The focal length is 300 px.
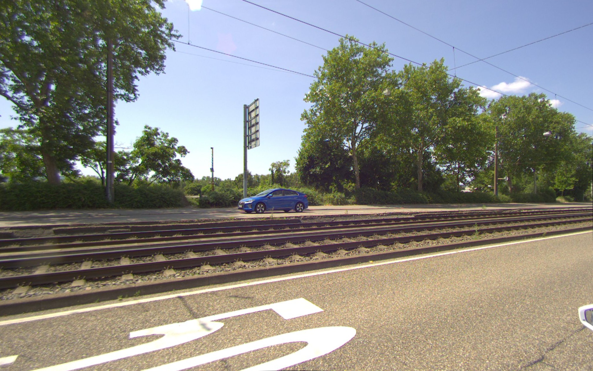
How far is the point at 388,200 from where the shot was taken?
33.0 meters

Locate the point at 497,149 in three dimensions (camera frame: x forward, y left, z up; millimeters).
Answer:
(48268, -31531, 5843)

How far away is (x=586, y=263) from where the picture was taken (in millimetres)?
6267

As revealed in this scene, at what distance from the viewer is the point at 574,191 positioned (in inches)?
2626

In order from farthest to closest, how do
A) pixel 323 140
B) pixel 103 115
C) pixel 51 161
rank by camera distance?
pixel 323 140
pixel 103 115
pixel 51 161

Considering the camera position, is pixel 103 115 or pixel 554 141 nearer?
pixel 103 115

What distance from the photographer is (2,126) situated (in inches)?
967

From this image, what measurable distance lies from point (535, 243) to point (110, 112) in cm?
2265

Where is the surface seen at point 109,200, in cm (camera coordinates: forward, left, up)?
(1944, 1209, -75)

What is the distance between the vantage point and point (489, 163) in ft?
167

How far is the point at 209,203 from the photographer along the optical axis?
22.8 metres

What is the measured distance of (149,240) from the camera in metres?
7.54

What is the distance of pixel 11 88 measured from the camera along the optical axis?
21077 mm

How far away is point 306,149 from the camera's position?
32831 mm

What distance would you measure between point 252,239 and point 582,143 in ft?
275

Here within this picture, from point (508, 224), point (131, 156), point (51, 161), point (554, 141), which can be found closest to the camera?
point (508, 224)

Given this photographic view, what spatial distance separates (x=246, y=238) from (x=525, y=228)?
34.0ft

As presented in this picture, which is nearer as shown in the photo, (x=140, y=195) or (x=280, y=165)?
(x=140, y=195)

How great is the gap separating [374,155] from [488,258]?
28.8 m

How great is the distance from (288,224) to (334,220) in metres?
2.32

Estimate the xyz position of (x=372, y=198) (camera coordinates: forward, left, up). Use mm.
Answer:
(31957, -7745, -1045)

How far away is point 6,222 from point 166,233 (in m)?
6.46

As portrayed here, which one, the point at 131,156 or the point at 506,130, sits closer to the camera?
the point at 131,156
